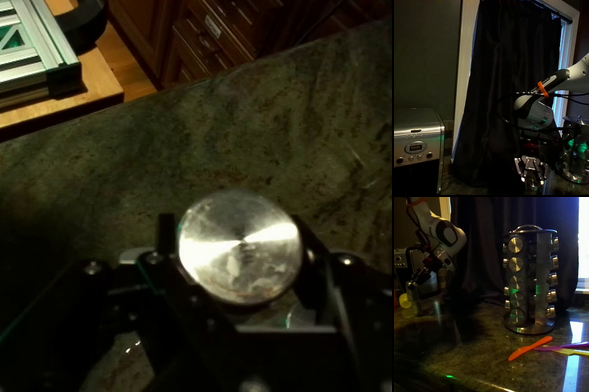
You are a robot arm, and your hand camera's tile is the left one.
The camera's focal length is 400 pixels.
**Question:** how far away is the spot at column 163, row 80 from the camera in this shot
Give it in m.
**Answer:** 1.414 metres

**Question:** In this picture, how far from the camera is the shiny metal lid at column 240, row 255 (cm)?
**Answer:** 14.0 centimetres

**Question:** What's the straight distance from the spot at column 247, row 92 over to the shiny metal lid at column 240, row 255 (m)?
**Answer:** 0.316 metres

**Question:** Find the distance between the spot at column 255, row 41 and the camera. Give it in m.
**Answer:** 0.973 metres

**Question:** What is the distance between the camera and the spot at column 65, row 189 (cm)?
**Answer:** 32.6 centimetres

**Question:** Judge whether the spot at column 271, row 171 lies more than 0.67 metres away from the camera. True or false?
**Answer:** false

